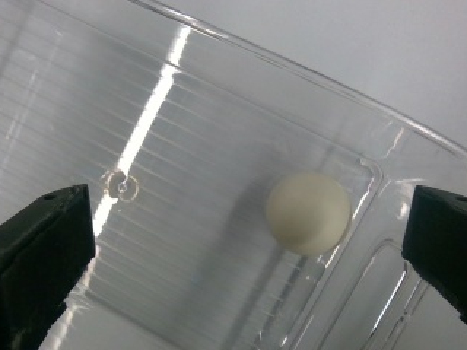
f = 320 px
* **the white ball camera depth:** 171 mm
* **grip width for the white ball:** 46 mm
